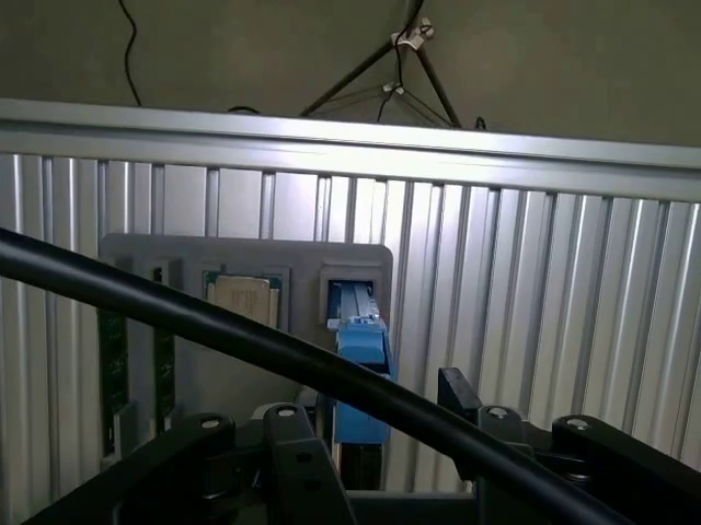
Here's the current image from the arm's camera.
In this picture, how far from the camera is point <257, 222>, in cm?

Looks like 30.6 centimetres.

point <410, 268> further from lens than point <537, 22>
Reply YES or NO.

NO

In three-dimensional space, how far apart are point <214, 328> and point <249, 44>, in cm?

About 119.3 centimetres, straight-line.

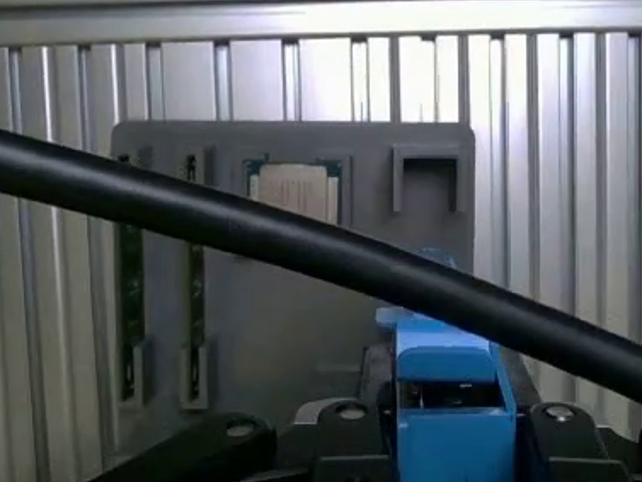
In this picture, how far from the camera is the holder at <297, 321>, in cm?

Looks like 39.3 centimetres.

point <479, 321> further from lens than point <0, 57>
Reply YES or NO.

NO

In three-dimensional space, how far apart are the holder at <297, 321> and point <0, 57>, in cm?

About 22.9 centimetres, straight-line.

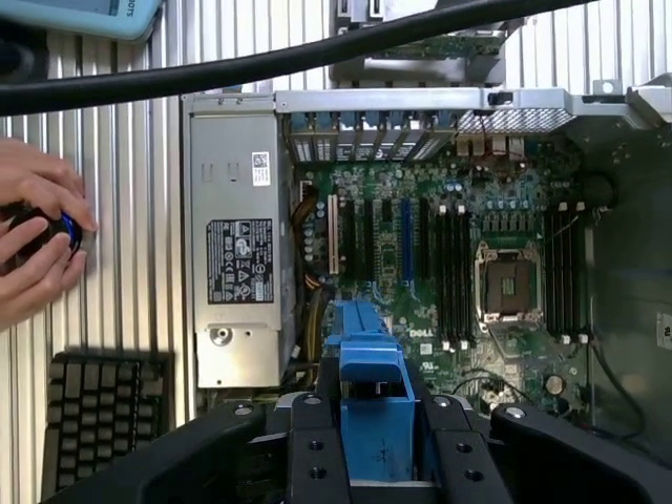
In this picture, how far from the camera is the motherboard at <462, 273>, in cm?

Looks like 46.6 centimetres.

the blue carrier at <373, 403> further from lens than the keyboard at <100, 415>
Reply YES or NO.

NO

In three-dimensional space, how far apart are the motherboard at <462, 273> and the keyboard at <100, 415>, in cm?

About 42.9 centimetres, straight-line.

